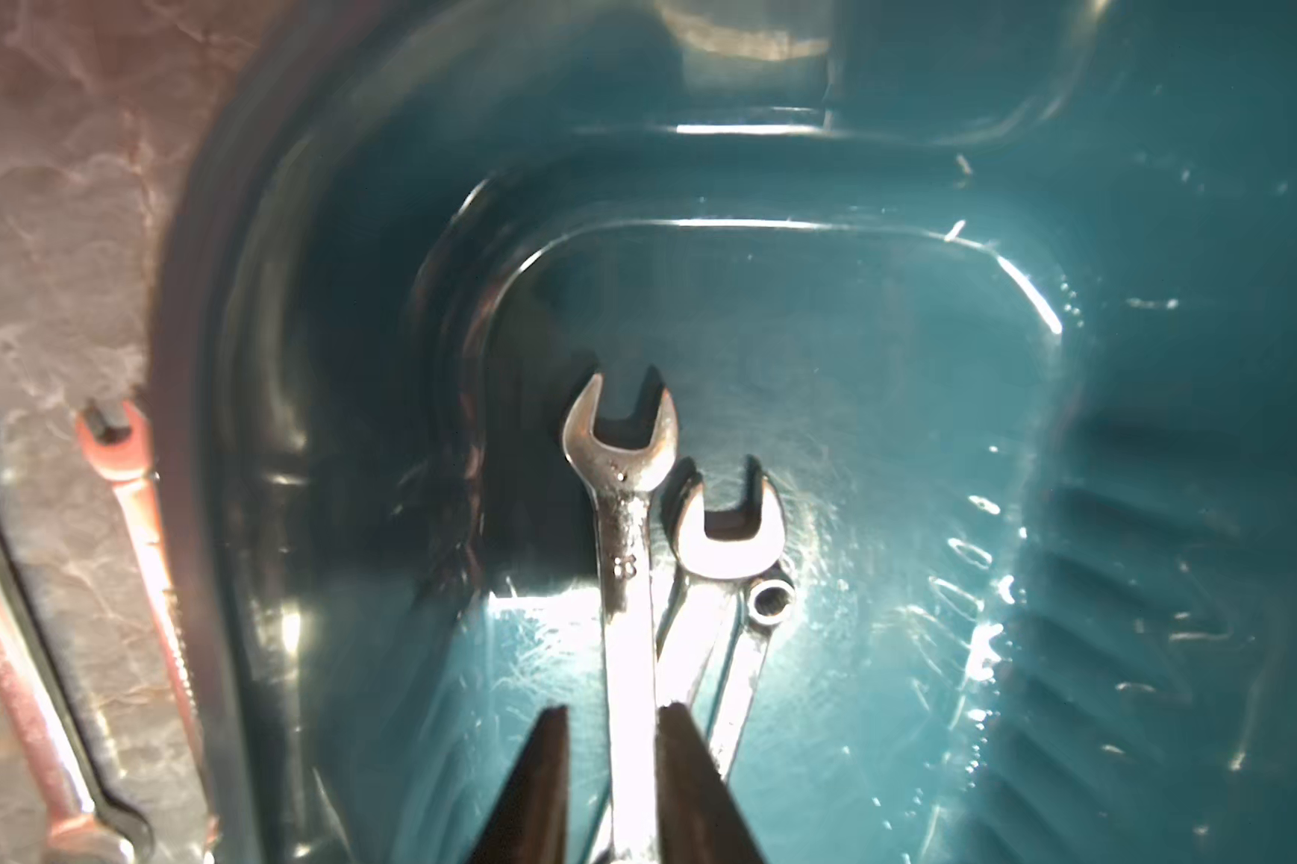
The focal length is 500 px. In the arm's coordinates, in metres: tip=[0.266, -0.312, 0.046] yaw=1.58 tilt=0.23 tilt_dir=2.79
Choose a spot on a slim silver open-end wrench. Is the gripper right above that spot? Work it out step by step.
Slim silver open-end wrench: pixel (98, 837)
Spot straight below the gripper: (605, 637)
Error right in the image ≈ -0.136 m
Error up in the image ≈ -0.056 m
Image right, in the arm's axes = (cos(yaw), sin(yaw)) = (cos(1.58), sin(1.58)) = (-0.009, 1.000)
Image up, in the arm's axes = (-sin(yaw), cos(yaw)) = (-1.000, -0.009)
Move = error right · image right + error up · image up = -0.136 · (-0.009, 1.000) + (-0.056) · (-1.000, -0.009) = (0.057, -0.135) m
Goal = tip + move = (0.266, -0.312) + (0.057, -0.135) = (0.323, -0.447) m
Distance to move = √(0.057² + (-0.135)²) = 0.147 m
Lined up (within 0.02 m)? 0.147 ≥ 0.02, so no
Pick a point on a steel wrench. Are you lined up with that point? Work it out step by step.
Steel wrench: pixel (119, 455)
Spot straight below the gripper: (605, 637)
Error right in the image ≈ -0.106 m
Error up in the image ≈ 0.044 m
Image right, in the arm's axes = (cos(yaw), sin(yaw)) = (cos(1.58), sin(1.58)) = (-0.009, 1.000)
Image up, in the arm's axes = (-sin(yaw), cos(yaw)) = (-1.000, -0.009)
Move = error right · image right + error up · image up = -0.106 · (-0.009, 1.000) + 0.044 · (-1.000, -0.009) = (-0.043, -0.106) m
Goal = tip + move = (0.266, -0.312) + (-0.043, -0.106) = (0.223, -0.418) m
Distance to move = √((-0.043)² + (-0.106)²) = 0.114 m
Lined up (within 0.02 m)? 0.114 ≥ 0.02, so no
